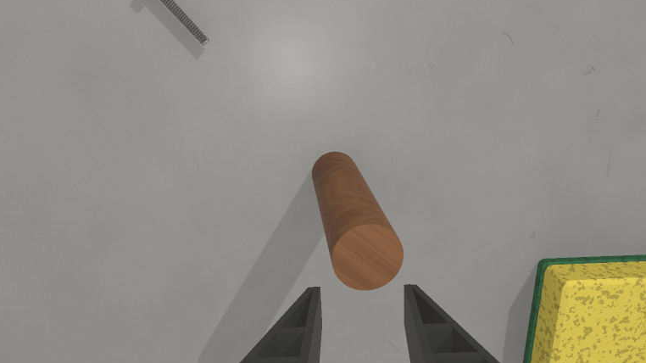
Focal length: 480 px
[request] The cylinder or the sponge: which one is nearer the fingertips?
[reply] The cylinder
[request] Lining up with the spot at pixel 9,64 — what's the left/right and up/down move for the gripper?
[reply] Left 0.13 m, then up 0.06 m
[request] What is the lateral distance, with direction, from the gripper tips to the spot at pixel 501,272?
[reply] Right 0.07 m
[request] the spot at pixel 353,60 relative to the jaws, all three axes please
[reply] Left 0.00 m, then up 0.06 m, then forward 0.09 m
